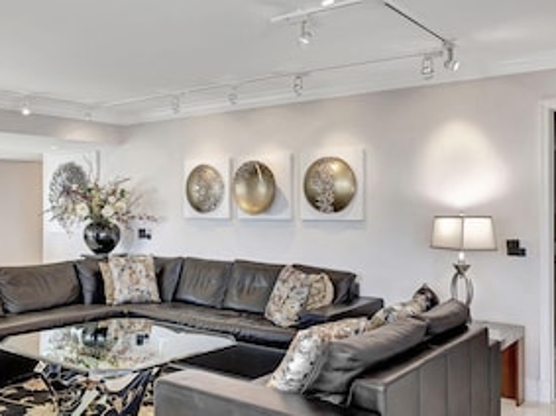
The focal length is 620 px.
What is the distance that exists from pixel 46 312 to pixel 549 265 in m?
4.00

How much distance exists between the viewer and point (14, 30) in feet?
12.0

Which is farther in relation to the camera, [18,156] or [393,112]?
[18,156]

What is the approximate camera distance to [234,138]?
6.26m

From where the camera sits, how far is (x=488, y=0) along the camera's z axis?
3363mm

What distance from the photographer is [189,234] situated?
6628mm

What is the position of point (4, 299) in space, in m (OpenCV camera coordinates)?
(-2.35, 0.78, 5.13)

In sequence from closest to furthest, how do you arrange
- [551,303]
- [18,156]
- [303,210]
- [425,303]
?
[425,303] < [551,303] < [303,210] < [18,156]

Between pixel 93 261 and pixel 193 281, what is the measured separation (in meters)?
1.05

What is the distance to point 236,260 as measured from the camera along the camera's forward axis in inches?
238

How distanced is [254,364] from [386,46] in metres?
2.40

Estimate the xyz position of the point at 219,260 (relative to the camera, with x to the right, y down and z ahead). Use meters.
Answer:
(-0.62, 0.52, 6.26)

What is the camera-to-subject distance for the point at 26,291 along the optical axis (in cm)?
528

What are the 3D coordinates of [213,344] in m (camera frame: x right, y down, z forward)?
(-0.44, 0.89, 4.06)

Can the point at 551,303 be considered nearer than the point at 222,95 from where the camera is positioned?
Yes

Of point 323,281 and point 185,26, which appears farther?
point 323,281

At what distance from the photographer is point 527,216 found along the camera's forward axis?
15.5ft

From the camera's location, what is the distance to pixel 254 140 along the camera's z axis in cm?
611

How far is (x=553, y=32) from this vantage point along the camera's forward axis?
13.2 ft

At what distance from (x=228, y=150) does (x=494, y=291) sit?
2851 millimetres

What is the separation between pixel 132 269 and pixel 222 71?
2.14 meters

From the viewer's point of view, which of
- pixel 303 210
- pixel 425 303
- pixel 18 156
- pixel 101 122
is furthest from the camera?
pixel 18 156

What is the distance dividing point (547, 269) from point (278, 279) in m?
2.05
